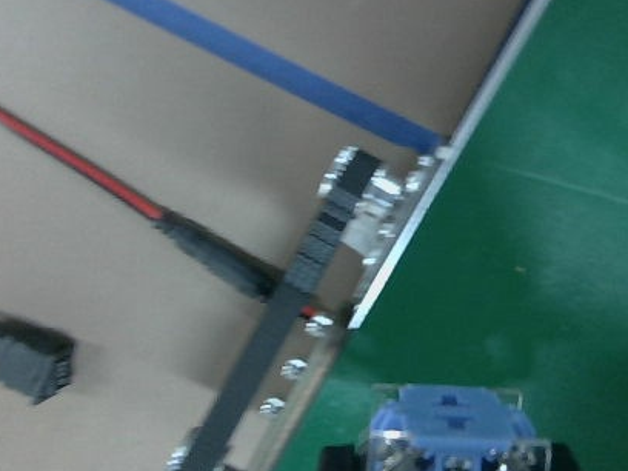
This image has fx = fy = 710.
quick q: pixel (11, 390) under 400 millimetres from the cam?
yes
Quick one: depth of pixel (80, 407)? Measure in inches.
11.0 inches
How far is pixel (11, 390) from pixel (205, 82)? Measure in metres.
0.135 metres
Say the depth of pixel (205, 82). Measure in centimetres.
25.1 centimetres
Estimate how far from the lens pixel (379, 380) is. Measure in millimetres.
237 millimetres
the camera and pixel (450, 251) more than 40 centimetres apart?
no
